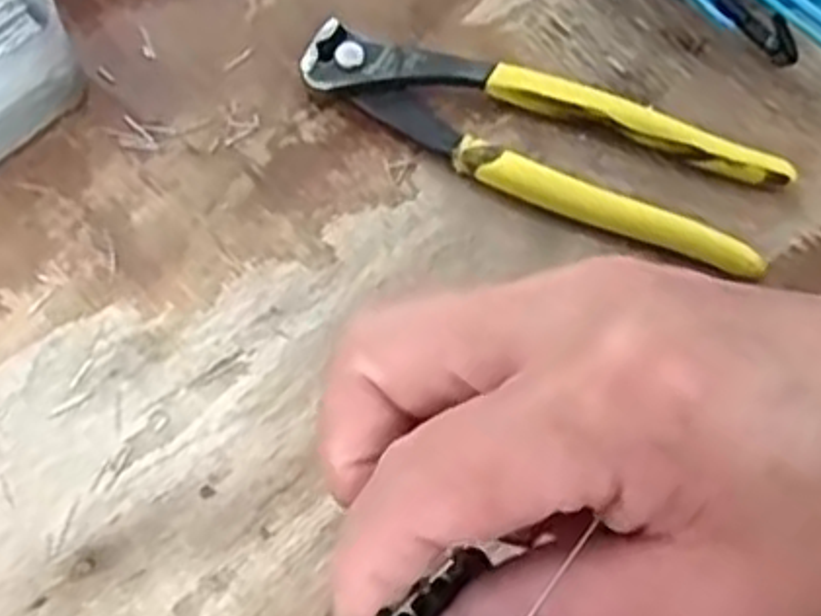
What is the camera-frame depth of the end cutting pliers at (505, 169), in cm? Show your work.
Opposite edges: (321, 22), (789, 181)
True span across the line of sight: about 16.6 cm
Span in the image = sqrt((789 - 321)^2 + (181 - 22)^2) = 494 px
Focal length: about 1140 px
Depth = focal length * true span / span in the image = 1140 * 16.6 / 494 = 38.3 cm
